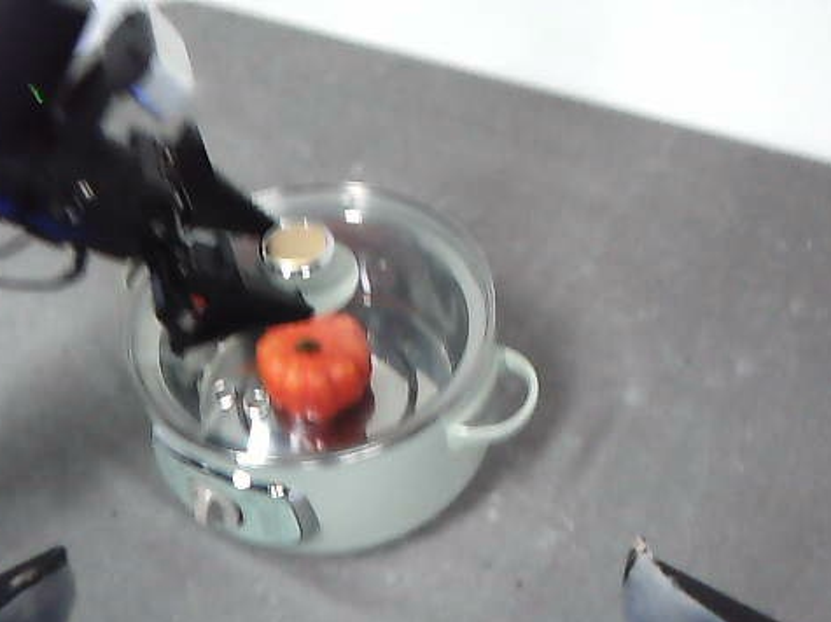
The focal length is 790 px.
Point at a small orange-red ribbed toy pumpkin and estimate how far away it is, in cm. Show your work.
Location: (314, 364)
Endpoints: (262, 385), (369, 358)
Apparent span = √((369 − 262)² + (385 − 358)²) = 110 px
Real span ≈ 7.5 cm
Distance = focal length × real span ÷ apparent span = 790 × 7.5 ÷ 110 = 53.9 cm
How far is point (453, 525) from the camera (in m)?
0.56
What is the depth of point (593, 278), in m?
0.68
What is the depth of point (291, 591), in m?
0.55
